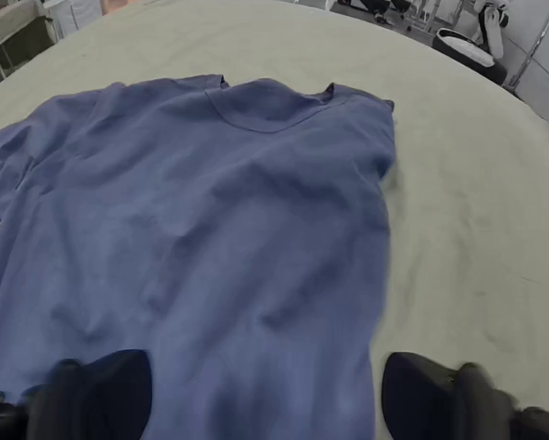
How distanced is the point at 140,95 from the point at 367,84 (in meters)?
0.329

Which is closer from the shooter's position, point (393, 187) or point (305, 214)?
point (305, 214)

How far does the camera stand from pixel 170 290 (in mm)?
168

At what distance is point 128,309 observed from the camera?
0.159 m

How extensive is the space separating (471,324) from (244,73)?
0.401m

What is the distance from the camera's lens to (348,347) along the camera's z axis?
16.4 centimetres

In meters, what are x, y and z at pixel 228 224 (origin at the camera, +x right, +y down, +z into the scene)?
(-0.033, 0.003, 0.192)

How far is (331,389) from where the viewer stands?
147mm

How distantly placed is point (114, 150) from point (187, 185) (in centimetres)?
9.4

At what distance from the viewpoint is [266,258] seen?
0.601 feet

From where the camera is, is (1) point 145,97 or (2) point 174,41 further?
(2) point 174,41

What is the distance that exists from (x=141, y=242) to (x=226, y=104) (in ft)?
0.566

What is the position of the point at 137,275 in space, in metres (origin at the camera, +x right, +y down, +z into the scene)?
(-0.096, 0.039, 0.172)

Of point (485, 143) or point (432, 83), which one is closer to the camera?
point (485, 143)

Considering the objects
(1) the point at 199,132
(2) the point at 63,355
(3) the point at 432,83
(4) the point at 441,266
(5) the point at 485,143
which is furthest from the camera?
(3) the point at 432,83

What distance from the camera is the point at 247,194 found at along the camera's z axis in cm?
20.1

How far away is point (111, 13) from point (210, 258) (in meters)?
0.883

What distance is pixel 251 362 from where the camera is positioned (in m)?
0.149

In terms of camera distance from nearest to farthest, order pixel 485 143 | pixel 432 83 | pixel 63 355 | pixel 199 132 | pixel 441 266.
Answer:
pixel 63 355
pixel 441 266
pixel 199 132
pixel 485 143
pixel 432 83

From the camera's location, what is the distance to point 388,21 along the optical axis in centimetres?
245.1

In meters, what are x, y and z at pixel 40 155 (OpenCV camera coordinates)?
(-0.247, -0.072, 0.213)

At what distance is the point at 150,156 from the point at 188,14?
541 millimetres

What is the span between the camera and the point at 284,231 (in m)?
0.194
